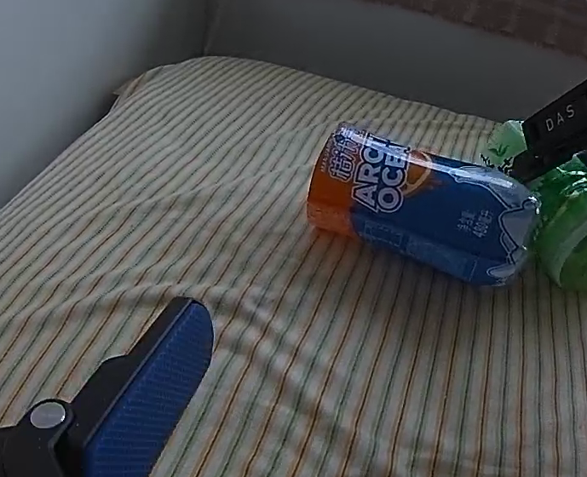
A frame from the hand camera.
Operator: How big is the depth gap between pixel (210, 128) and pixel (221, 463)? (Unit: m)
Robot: ~0.204 metres.
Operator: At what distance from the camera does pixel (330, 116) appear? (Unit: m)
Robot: ~0.438 metres.
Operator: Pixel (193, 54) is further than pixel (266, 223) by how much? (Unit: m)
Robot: ~0.304 metres.
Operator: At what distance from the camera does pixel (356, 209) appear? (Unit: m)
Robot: ~0.289 metres.
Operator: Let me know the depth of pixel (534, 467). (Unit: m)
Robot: ~0.199 metres.
